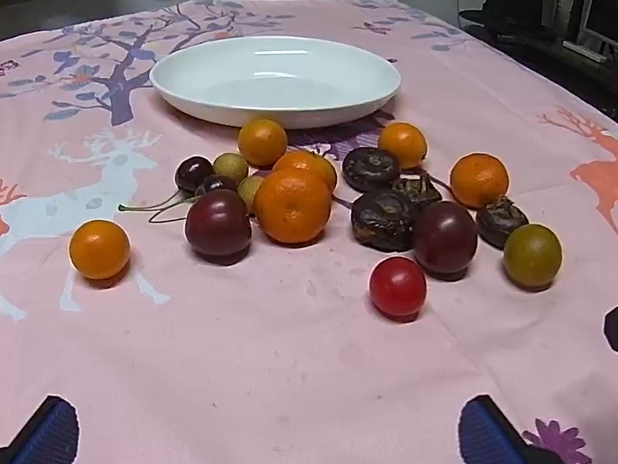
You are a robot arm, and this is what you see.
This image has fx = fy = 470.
If this photo were flipped horizontally, which side of the orange at (293, 205) would the greenish-brown round fruit at (533, 249) appear on, right or left?

Left.

Does a rightward nudge carry the greenish-brown round fruit at (533, 249) away from the centre or toward the centre of the image?

Away from the centre.

If you packed items into a bag while scanning the picture left to right, would the red cherry tomato at (397, 281) go in after the orange at (293, 205)?

Yes.

